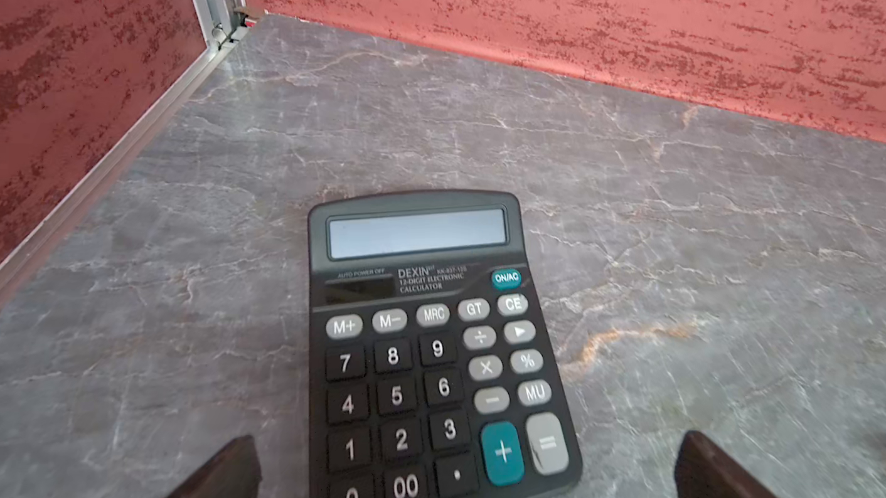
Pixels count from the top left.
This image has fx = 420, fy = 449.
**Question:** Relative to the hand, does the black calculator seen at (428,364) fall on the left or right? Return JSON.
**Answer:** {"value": "left"}

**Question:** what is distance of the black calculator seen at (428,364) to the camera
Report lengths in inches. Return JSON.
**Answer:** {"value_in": 7.9}

